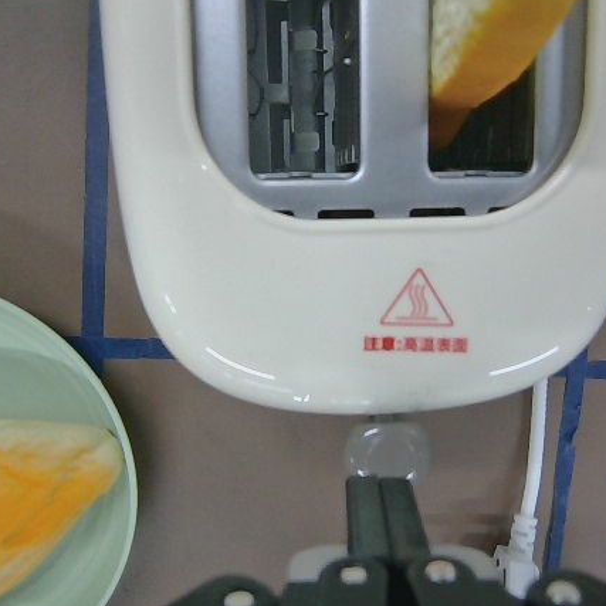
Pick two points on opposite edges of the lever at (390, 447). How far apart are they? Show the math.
Physical size ≈ 2.3 cm
Edges: (348, 442), (429, 452)
Size in the image = √((429 − 348)² + (452 − 442)²) = 82 px
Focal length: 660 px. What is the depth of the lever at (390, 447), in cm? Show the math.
Depth = focal length × physical size / size in the image = 660 × 2.3 / 82 = 18.5 cm
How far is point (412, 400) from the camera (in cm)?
16.2
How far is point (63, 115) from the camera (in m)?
0.290
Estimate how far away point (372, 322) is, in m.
0.156
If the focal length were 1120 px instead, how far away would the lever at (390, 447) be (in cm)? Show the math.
Depth = focal length × physical size / size in the image = 1120 × 2.3 / 82 = 31.4 cm
